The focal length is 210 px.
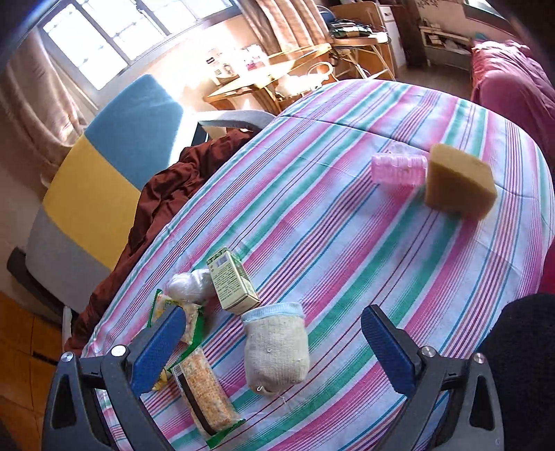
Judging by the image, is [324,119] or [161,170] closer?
[324,119]

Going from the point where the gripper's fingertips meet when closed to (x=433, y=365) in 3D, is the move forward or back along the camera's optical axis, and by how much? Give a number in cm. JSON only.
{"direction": "back", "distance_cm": 7.8}

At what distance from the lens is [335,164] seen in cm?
26.8

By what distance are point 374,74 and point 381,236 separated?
1.661 meters

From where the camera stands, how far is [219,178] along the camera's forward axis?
1.243 feet

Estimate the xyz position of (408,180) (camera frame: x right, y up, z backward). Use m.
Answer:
(0.144, 0.066, -0.186)

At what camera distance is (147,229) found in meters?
0.470

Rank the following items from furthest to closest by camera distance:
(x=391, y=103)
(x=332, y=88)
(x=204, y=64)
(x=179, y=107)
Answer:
1. (x=204, y=64)
2. (x=179, y=107)
3. (x=332, y=88)
4. (x=391, y=103)

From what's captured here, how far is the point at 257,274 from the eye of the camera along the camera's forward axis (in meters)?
0.238

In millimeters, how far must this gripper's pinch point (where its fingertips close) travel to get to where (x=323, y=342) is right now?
77

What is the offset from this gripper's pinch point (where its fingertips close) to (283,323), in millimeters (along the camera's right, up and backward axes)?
(7, -26, -27)

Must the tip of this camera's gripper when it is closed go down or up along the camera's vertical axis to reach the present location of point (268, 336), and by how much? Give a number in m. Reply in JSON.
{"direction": "down", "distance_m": 0.035}

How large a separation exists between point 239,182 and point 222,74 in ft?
3.047

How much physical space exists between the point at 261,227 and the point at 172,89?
1115 millimetres

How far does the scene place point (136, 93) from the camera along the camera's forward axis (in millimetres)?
578

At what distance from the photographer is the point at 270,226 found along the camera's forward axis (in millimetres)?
265

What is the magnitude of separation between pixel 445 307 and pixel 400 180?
0.136m

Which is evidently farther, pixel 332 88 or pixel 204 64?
pixel 204 64

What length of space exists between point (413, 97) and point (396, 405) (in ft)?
1.554

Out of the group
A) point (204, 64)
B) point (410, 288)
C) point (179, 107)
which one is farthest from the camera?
point (204, 64)

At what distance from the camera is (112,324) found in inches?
12.77

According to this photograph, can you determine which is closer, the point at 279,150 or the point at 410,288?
the point at 410,288

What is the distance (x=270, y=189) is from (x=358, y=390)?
10.56 inches

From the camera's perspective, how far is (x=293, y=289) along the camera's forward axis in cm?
20.9

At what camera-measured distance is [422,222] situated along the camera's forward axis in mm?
175

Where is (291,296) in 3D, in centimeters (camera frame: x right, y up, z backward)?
(1.8, -5.4, -20.6)

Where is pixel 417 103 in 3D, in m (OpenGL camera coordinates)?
(0.265, 0.253, -0.259)
